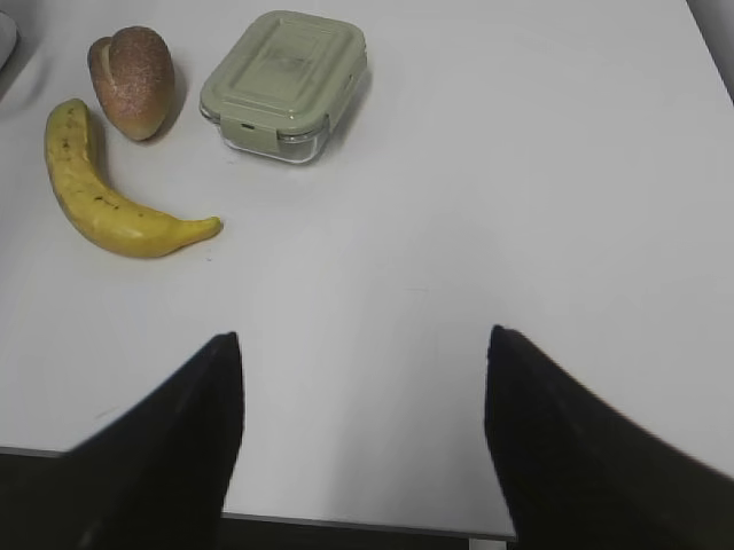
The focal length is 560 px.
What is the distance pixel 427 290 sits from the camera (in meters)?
0.394

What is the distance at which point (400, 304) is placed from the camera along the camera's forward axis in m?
0.388

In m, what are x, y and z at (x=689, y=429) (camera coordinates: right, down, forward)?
(0.191, 0.105, 0.339)

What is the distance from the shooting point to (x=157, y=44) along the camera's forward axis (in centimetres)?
46.7

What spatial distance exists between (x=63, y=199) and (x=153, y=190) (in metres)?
0.066

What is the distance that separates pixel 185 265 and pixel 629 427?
14.32 inches

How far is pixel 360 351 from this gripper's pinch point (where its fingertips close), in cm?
24.9

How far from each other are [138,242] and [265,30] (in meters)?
0.208

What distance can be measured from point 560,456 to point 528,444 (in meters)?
0.014

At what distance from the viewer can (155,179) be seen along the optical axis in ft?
1.477

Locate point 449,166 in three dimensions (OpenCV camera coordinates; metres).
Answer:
(0.065, -0.072, 0.463)

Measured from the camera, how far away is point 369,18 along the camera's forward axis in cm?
58.2

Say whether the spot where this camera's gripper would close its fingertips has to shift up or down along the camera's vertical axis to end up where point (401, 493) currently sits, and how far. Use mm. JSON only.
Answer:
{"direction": "down", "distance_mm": 109}

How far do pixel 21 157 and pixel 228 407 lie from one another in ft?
1.473

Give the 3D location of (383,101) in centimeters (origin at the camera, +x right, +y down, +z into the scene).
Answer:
(1.3, -13.8, 50.9)

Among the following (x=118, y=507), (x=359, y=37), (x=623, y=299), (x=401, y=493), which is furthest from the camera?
(x=359, y=37)

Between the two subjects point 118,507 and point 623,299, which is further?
point 623,299

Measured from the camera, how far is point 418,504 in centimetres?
31.4

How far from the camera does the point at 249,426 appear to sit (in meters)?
0.338

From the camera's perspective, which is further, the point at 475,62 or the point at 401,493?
the point at 475,62

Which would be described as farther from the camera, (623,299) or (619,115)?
(619,115)

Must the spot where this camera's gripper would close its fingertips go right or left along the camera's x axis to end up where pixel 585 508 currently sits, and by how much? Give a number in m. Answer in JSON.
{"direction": "right", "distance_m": 0.029}

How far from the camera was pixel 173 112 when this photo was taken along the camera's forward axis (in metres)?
0.495

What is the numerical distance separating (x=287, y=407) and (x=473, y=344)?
12.6 centimetres

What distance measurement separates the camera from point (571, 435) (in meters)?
0.080

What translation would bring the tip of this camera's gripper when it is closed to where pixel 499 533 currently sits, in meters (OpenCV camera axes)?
(0.071, 0.126, 0.186)

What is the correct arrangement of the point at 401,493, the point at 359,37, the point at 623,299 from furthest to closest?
the point at 359,37, the point at 623,299, the point at 401,493
